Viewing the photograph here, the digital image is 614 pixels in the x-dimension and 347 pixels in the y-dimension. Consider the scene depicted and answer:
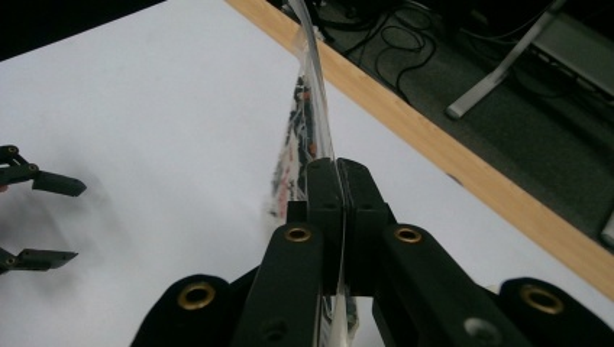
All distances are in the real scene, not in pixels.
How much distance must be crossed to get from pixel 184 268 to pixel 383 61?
1.396m

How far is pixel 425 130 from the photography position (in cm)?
48.1

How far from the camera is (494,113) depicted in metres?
1.408

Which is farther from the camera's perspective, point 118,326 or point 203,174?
point 203,174

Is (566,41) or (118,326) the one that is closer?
(118,326)

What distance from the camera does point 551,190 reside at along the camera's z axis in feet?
4.071

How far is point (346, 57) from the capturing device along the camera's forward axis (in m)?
1.450

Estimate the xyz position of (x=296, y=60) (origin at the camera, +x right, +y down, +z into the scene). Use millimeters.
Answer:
(-16, -179, 496)

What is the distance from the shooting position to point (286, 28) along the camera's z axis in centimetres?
55.8

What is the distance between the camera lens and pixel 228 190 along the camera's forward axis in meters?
0.372

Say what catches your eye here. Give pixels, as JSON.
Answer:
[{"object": "packet", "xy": [310, 116]}]

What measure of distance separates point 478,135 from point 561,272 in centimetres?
108.3

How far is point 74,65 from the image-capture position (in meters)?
0.433

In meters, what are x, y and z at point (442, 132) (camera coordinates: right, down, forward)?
(0.210, -0.063, 0.485)

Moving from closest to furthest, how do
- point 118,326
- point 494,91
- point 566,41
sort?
1. point 118,326
2. point 566,41
3. point 494,91

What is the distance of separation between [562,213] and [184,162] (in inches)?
55.13

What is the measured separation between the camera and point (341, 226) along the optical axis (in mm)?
83

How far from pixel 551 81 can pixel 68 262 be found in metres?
2.011
